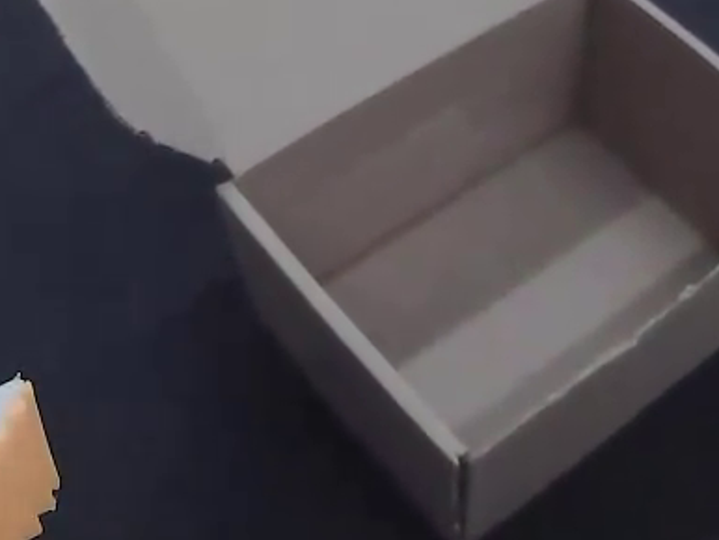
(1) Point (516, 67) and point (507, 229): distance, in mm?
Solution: 68
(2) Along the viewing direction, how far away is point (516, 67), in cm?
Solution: 39.1
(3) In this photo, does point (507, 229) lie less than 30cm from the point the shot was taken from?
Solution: no
